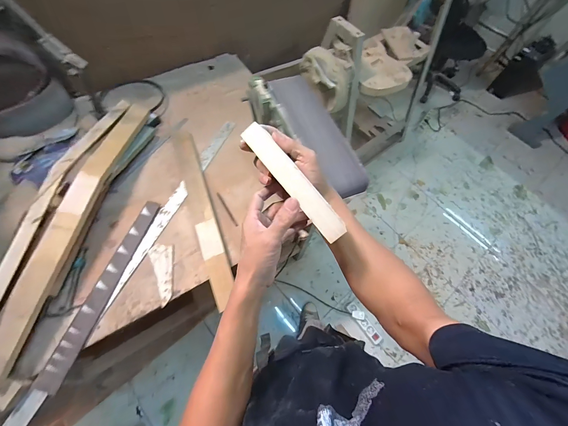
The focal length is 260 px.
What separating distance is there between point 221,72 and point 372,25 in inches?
51.47

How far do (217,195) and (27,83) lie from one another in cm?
83.4

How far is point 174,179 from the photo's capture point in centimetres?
86.2

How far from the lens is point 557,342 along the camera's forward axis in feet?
4.587

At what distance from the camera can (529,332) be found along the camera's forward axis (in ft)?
4.612

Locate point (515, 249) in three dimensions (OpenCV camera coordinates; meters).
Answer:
(1.455, 0.227, 1.625)

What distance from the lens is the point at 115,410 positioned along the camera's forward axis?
1.102 meters

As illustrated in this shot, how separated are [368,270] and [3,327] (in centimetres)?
76.7

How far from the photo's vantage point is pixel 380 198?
1.680m

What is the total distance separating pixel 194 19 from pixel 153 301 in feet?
3.647

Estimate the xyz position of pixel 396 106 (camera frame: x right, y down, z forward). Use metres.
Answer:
(0.864, -0.823, 1.989)

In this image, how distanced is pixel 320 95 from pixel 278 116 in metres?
0.482

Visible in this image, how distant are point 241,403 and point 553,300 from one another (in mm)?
2036

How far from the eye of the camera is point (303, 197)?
34.1cm

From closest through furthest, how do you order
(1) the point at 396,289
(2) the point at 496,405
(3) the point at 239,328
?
(2) the point at 496,405, (3) the point at 239,328, (1) the point at 396,289

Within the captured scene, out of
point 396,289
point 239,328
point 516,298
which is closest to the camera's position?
point 239,328

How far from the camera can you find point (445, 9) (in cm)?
126.0

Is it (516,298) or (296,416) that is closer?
(296,416)

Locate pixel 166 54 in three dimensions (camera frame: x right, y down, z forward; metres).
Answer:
(-0.509, -0.688, 1.119)

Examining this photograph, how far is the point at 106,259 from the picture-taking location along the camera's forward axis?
718 mm

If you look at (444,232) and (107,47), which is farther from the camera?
(444,232)

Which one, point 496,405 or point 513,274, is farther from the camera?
point 513,274

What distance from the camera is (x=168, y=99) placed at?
100.2 centimetres
